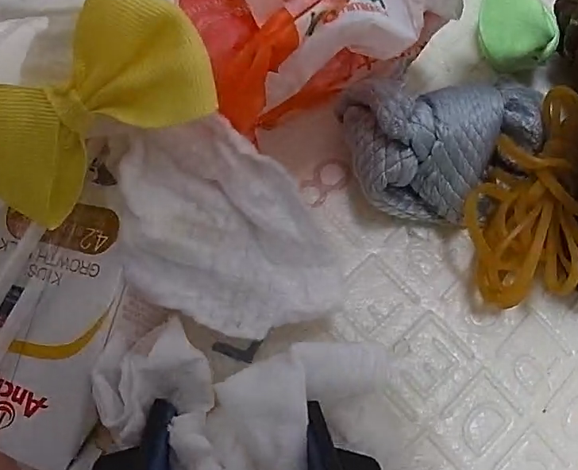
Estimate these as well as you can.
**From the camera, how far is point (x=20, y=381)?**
11.2 centimetres

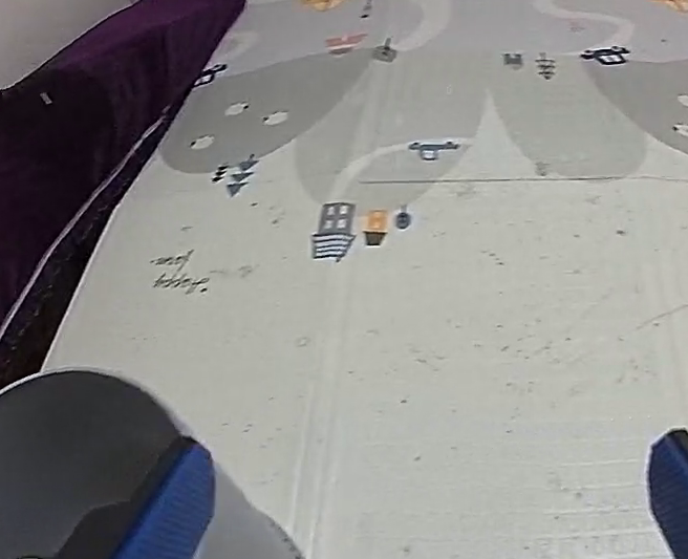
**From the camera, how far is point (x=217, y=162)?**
100.6 centimetres

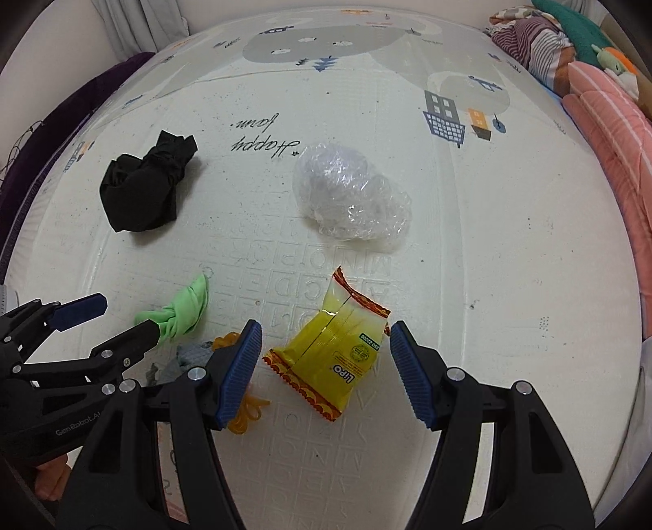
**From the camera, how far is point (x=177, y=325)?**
15.4 centimetres

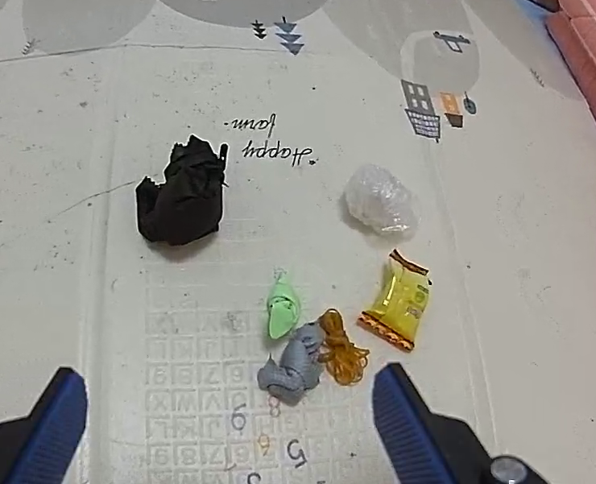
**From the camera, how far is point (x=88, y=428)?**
39.1 centimetres

